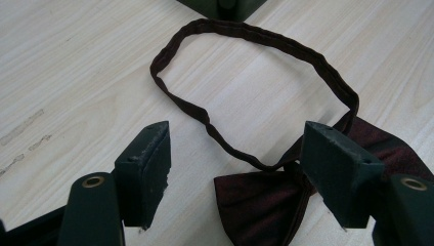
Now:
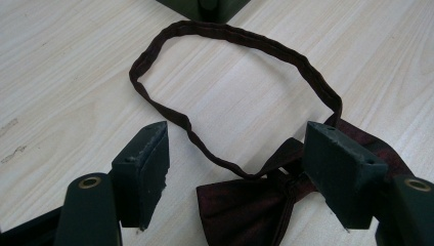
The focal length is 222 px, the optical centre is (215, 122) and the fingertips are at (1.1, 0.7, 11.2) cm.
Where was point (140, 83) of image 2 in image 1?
[159, 78]
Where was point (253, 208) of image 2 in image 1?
[269, 199]
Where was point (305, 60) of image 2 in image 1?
[322, 58]
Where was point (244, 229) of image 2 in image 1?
[260, 218]
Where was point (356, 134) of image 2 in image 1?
[372, 132]
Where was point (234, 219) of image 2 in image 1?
[251, 209]
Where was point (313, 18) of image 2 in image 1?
[330, 18]
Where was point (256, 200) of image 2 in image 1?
[272, 191]
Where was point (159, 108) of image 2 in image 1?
[178, 101]
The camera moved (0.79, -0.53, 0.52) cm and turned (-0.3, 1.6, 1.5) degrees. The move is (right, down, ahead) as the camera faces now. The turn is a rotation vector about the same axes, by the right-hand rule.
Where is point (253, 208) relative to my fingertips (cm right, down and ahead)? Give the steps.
In image 1: (269, 199)
Lens distortion: small
Corrected for the turn = (269, 199) rotated by (0.3, -1.6, -1.5) degrees = (264, 196)
Parallax in y = 196 - 208 = -12 px
Pixels from centre = 196 - 122 = 74 px
Depth = (focal length * move down - pixels from centre * move ahead) / parallax = (222 * (-0.53) - 74 * 0.52) / (-12) = (-117.66 - 38.48) / (-12) = -156.14 / (-12) = 13.0 cm
Right of the camera = (x - centre x) * depth / focal length = (253 - 215) * 13.0 / 222 = 2.2 cm
Down from the camera = (y - centre y) * depth / focal length = (208 - 122) * 13.0 / 222 = 5.0 cm
Offset = (right, down, depth) - fingertips = (2.2, 5.0, 13.0) - (1.1, 0.7, 11.2) = (1.1, 4.3, 1.8) cm
Between the fingers? no
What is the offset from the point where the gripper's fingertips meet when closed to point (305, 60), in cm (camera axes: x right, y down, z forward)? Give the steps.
In image 1: (322, 58)
Lens distortion: small
Corrected for the turn = (322, 58) rotated by (0.3, -1.6, -1.5) degrees = (313, 55)
Parallax in x = 313 - 305 = 8 px, too small to triangulate
Depth by eye: about 15.6 cm
Right of the camera = (x - centre x) * depth / focal length = (305 - 215) * 15.6 / 222 = 6.3 cm
Down from the camera = (y - centre y) * depth / focal length = (60 - 122) * 15.6 / 222 = -4.4 cm
Offset = (right, down, depth) - fingertips = (6.3, -4.4, 15.6) - (1.1, 0.7, 11.2) = (5.2, -5.1, 4.4) cm
Between the fingers? no
